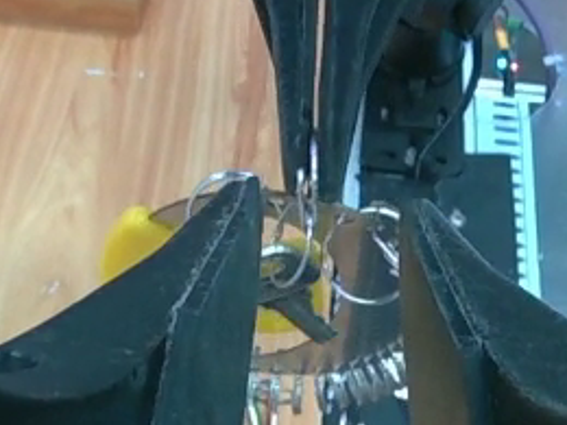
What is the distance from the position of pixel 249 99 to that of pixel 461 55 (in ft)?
0.49

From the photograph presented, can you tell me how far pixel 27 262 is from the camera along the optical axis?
1.781 ft

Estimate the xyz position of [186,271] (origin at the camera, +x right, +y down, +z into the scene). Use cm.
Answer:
(-1.1, 0.7, 10.4)

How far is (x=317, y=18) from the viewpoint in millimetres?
176

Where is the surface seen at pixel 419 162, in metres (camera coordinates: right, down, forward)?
(0.092, -0.034, 0.571)

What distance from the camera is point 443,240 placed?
0.375ft

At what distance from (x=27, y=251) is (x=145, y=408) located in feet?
1.64

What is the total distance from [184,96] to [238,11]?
85 mm

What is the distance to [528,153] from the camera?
1.934 feet

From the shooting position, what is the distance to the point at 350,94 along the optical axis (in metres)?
0.18

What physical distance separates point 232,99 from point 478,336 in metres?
0.53

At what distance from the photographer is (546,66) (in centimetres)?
61.8

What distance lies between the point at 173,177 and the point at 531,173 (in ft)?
0.80

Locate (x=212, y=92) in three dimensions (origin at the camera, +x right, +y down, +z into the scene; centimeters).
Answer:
(-5.0, -8.5, 60.1)

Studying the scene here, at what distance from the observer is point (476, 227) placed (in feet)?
1.84

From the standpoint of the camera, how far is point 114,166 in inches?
22.55

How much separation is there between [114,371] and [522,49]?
0.60m

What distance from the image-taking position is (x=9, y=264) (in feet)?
1.78
